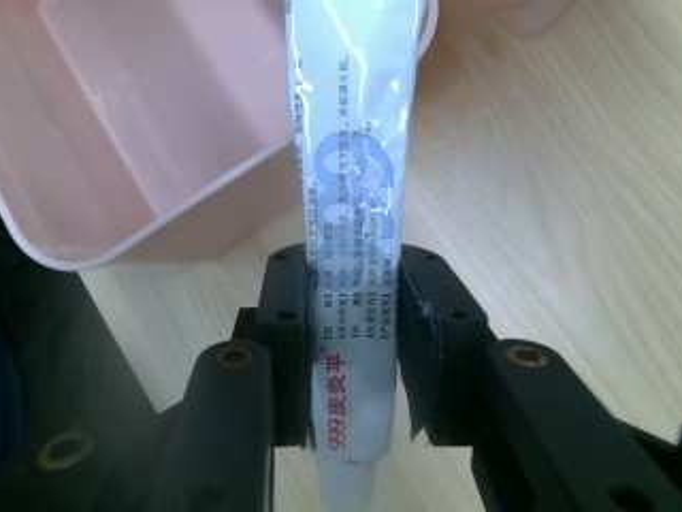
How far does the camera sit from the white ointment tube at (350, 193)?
0.09 m

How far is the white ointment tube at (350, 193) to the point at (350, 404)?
0.05 m

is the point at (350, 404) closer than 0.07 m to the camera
no

